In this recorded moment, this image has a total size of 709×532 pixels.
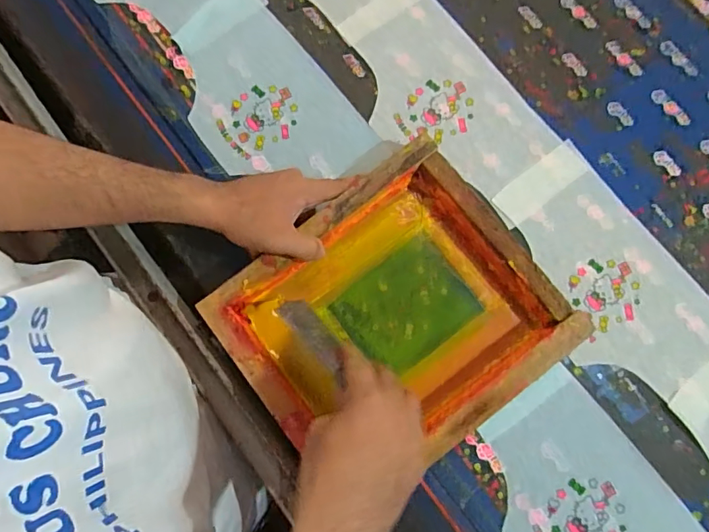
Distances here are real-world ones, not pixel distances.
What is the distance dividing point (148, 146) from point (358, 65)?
0.259m

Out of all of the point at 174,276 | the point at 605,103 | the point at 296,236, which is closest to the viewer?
the point at 296,236

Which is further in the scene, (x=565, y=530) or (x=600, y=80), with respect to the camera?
(x=600, y=80)

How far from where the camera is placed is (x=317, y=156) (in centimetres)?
54.0

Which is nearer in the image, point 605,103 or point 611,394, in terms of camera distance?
point 611,394

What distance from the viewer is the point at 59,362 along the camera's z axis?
1.023 feet

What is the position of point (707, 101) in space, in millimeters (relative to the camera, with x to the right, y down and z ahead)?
(408, -190, 569)

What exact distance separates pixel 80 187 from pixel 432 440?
1.208ft

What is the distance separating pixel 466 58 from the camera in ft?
1.857

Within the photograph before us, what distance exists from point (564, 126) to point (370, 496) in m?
0.453

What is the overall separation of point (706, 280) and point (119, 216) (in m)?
0.593

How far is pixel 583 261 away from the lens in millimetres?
524

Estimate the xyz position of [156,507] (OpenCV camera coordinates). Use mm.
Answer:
(-137, 167, 340)

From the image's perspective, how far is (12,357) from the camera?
0.906 ft

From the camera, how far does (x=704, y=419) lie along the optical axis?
1.616 ft

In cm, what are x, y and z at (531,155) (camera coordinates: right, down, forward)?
(19.6, -12.3, 54.3)

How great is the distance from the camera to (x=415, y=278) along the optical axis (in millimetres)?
513

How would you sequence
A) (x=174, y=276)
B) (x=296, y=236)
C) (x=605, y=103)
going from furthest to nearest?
(x=605, y=103) → (x=174, y=276) → (x=296, y=236)

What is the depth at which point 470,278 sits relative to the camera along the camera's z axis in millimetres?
517

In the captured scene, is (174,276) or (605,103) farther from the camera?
(605,103)

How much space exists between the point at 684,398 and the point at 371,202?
14.68 inches

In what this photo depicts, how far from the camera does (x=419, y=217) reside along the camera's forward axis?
0.524m

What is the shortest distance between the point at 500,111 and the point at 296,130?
229 mm
